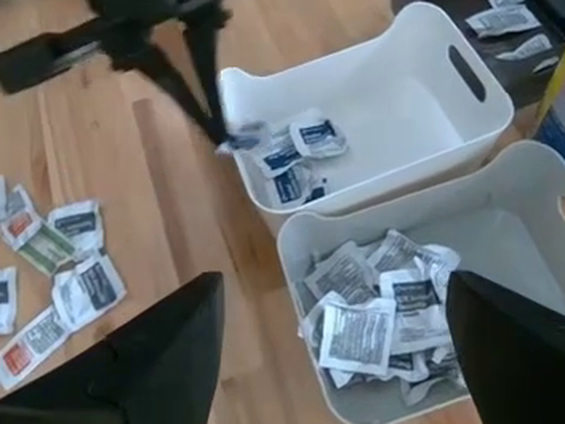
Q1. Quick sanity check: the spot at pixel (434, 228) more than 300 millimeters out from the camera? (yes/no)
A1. Yes

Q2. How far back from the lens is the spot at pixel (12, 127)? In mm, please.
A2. 501 millimeters

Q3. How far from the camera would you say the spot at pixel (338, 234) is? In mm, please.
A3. 372 millimeters

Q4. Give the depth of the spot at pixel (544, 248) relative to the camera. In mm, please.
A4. 374 millimeters

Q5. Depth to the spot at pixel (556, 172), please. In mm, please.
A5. 333 millimeters

